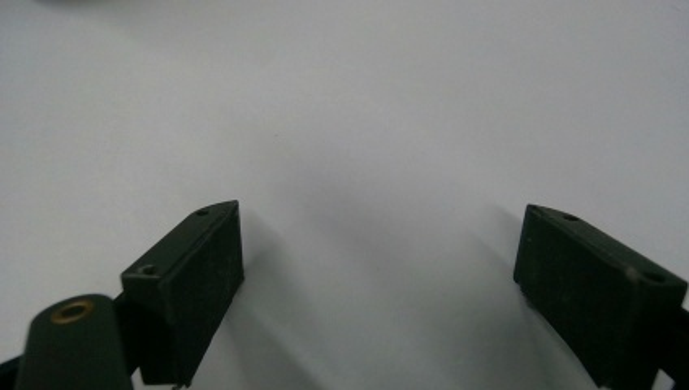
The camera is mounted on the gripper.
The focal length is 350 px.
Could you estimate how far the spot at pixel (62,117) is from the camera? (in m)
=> 0.128 meters
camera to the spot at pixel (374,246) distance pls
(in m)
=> 0.106 meters
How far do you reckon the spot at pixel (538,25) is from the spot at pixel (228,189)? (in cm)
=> 15.3 centimeters
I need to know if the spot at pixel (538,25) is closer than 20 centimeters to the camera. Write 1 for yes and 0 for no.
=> 1
